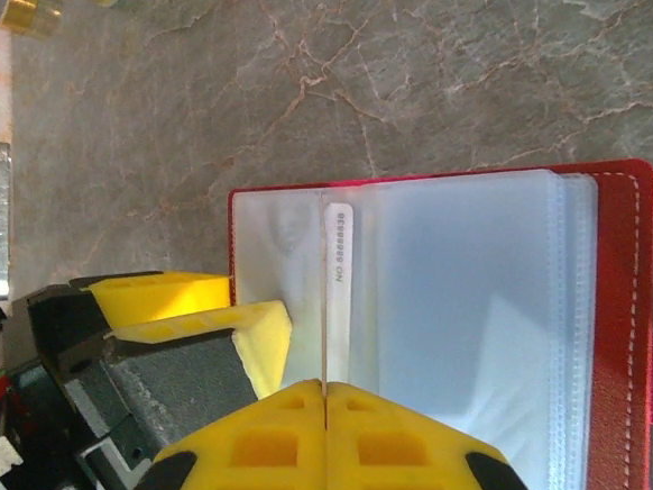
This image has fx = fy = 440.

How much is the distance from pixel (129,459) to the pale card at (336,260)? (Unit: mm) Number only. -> 88
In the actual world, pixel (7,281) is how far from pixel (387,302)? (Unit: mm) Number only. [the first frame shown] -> 586
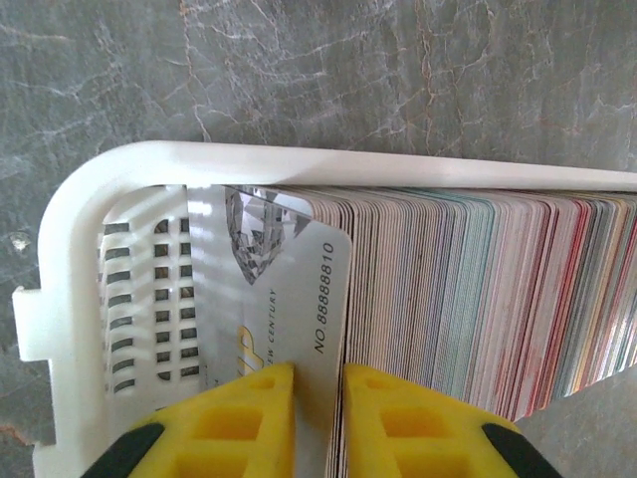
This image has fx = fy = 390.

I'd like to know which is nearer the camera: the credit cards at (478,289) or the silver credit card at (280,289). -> silver credit card
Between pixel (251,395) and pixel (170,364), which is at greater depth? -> pixel (170,364)
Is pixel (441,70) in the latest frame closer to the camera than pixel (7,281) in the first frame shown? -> yes
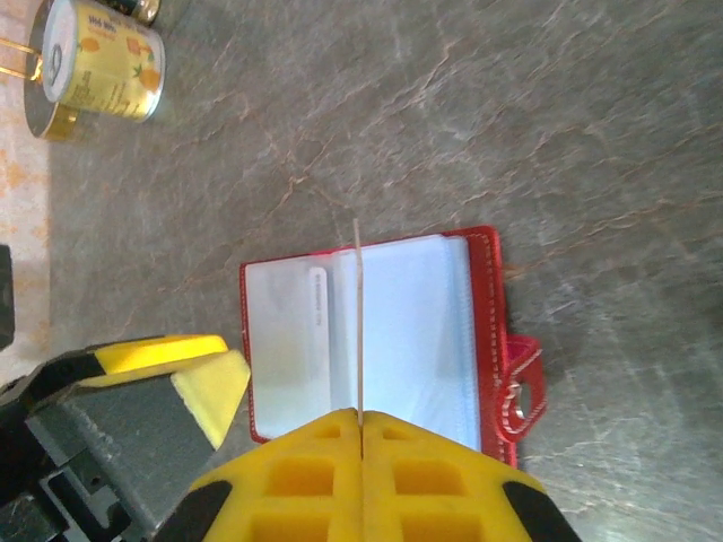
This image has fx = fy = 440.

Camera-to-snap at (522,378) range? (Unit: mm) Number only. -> 147
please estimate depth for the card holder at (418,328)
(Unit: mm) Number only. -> 179
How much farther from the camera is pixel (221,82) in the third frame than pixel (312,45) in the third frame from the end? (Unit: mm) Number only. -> 117
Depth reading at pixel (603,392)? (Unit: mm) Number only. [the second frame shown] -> 340
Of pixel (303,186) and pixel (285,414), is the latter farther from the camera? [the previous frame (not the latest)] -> no
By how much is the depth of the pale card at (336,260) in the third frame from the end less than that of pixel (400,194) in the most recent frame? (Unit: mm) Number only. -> 41
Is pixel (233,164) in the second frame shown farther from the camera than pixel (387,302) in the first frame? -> no
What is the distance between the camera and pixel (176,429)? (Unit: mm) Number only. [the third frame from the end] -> 130
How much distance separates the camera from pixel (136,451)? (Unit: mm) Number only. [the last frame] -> 158
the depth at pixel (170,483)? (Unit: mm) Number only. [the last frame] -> 163
